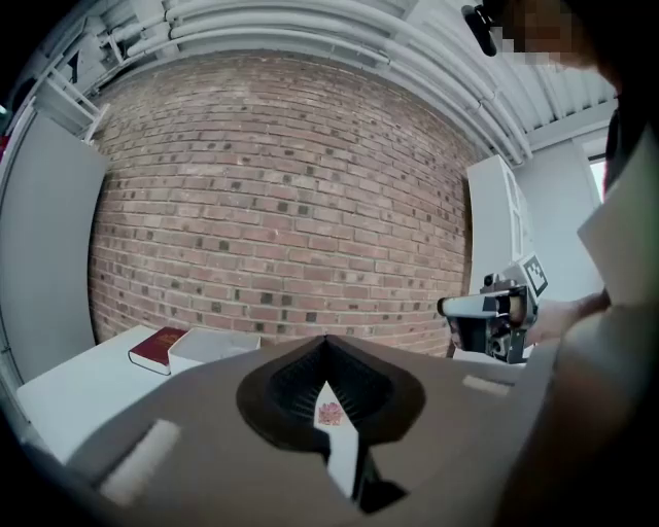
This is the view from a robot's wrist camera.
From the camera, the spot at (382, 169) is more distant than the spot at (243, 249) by 5.5 in.
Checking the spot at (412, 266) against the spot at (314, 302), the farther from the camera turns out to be the spot at (412, 266).
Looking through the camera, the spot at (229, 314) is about 20.2 in away.
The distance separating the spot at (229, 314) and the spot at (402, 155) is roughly 44.0 in.
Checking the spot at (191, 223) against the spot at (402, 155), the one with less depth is the spot at (191, 223).
